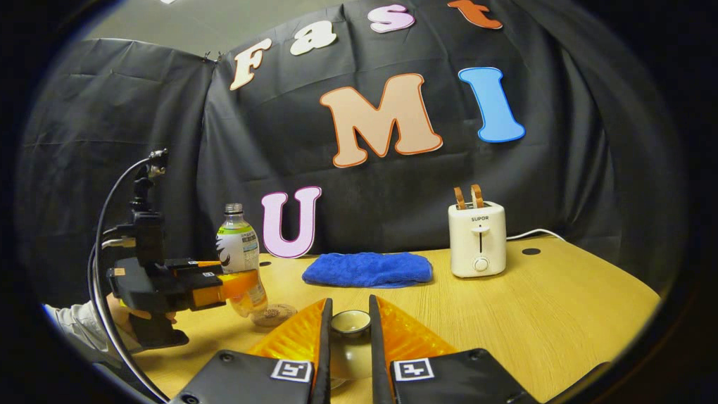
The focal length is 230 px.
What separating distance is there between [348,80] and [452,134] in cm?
43.8

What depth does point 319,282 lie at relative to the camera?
1.665ft

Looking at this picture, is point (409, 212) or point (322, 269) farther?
point (409, 212)

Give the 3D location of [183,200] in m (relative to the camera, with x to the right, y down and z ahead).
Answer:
(-0.852, -0.008, 0.856)

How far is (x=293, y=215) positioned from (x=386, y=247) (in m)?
0.361

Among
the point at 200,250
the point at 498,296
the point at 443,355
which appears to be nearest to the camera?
the point at 443,355

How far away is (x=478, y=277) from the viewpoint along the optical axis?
413mm

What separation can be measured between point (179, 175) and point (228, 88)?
23.31 inches

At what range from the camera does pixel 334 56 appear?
0.744m

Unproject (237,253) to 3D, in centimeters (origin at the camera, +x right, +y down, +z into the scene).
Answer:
(-15.9, 7.7, 25.9)

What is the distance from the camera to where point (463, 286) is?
1.289 ft

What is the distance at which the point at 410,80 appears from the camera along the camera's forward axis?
0.651 metres

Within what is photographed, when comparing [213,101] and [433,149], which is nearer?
[433,149]

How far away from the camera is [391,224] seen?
0.726m

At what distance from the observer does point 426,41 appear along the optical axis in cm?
61.5

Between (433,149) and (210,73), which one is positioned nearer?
(433,149)

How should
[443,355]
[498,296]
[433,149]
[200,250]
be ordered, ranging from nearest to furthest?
[443,355] → [498,296] → [433,149] → [200,250]

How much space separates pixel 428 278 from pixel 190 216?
1080 millimetres

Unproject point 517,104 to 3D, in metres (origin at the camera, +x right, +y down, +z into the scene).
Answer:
(0.497, -0.346, 0.517)

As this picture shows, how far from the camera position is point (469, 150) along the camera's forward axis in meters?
0.611

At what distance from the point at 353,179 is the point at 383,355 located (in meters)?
0.681

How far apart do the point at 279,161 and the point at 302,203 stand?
0.687 feet

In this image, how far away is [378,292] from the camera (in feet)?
1.433
